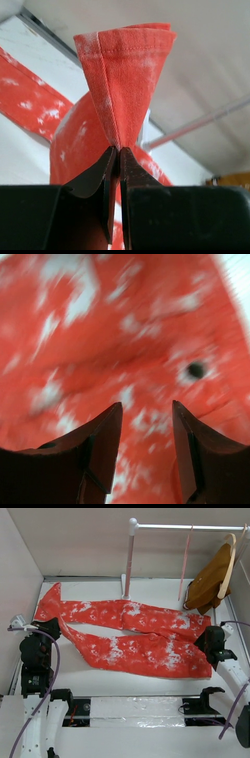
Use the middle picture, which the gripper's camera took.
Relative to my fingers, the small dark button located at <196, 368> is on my right.
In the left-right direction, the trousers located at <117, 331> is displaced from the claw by 3.5 centimeters left.
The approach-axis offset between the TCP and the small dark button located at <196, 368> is 5.8 centimeters.
